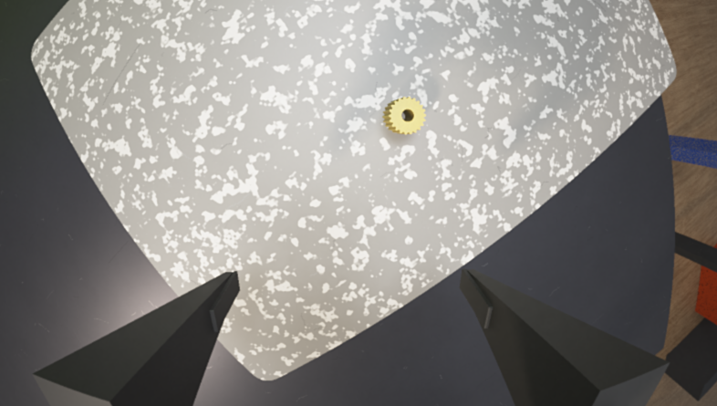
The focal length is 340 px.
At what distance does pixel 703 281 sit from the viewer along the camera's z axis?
4.140 ft

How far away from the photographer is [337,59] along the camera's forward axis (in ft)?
0.598

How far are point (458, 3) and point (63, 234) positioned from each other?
31.7 cm

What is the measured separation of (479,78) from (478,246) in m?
0.107

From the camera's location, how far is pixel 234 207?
0.196 m

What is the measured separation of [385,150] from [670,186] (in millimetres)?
277

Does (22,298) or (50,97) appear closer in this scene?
(50,97)

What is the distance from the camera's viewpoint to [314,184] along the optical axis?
0.646 ft

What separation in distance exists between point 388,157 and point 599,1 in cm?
21.0

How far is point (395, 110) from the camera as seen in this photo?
0.171 m

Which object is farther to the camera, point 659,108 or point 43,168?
point 659,108

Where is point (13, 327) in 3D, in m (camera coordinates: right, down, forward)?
(-0.342, 0.127, 0.201)

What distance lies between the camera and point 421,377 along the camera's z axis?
23.8 centimetres

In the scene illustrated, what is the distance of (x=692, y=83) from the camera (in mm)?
1027

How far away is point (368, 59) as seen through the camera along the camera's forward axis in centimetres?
18.4

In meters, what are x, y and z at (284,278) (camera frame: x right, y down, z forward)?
(-0.046, 0.048, 0.208)

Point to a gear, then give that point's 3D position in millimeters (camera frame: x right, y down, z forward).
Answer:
(410, 115), at (28, -47, 181)
